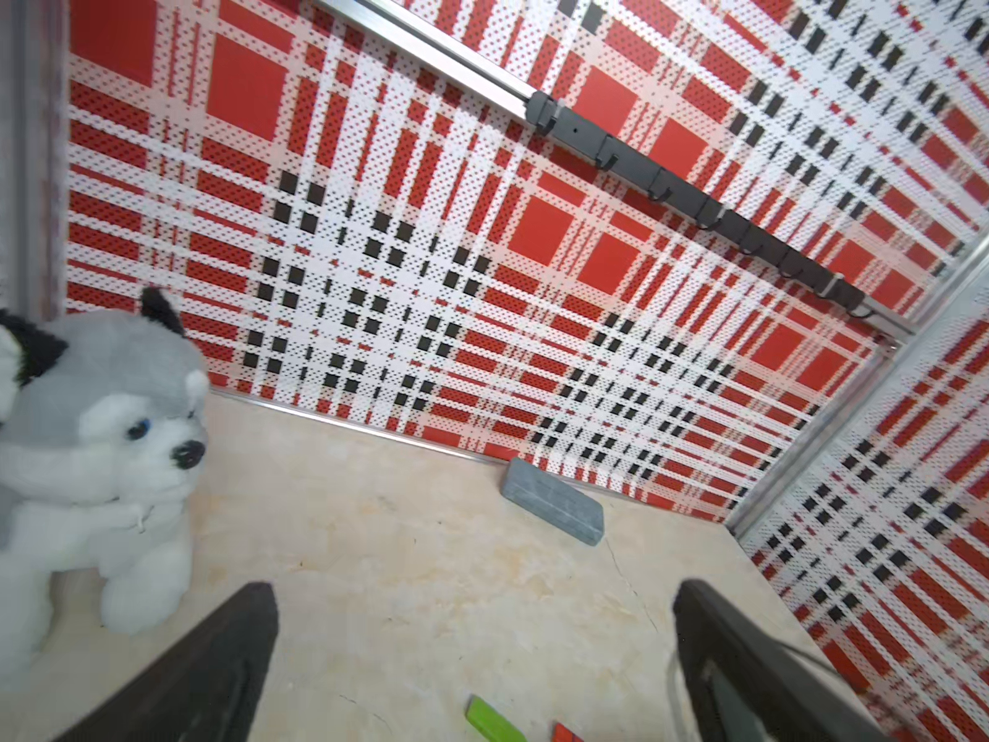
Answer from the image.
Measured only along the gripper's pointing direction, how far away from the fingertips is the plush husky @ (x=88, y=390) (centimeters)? 13.4 cm
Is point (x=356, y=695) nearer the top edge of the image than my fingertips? no
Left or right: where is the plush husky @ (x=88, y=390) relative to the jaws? left
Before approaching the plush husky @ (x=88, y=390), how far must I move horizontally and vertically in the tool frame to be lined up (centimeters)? left by 20.8 cm / down by 2.5 cm
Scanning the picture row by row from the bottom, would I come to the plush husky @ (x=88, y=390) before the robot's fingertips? no
